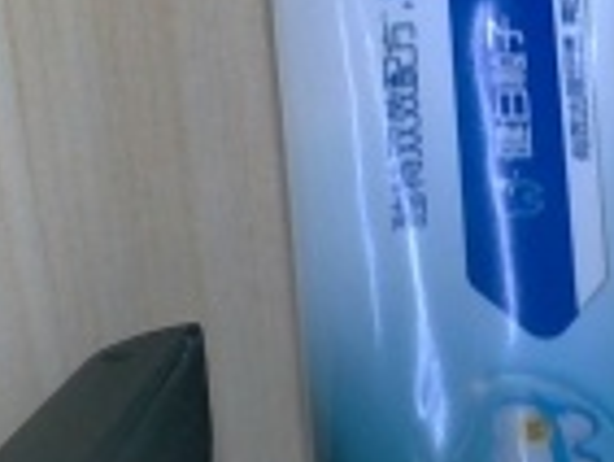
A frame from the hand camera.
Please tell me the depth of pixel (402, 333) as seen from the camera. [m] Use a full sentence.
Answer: Pixel (402, 333) lies at roughly 0.092 m from the camera.
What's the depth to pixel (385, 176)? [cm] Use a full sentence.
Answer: The camera sees pixel (385, 176) at a depth of 9.6 cm.
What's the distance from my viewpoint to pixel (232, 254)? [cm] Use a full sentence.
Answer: The z-distance from the camera to pixel (232, 254) is 12.7 cm.
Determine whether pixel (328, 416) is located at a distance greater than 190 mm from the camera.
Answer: no
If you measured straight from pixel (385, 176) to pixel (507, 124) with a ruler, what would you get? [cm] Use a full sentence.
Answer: In the real scene, pixel (385, 176) and pixel (507, 124) are separated by 1.3 cm, point to point.
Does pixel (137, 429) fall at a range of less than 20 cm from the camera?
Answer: yes
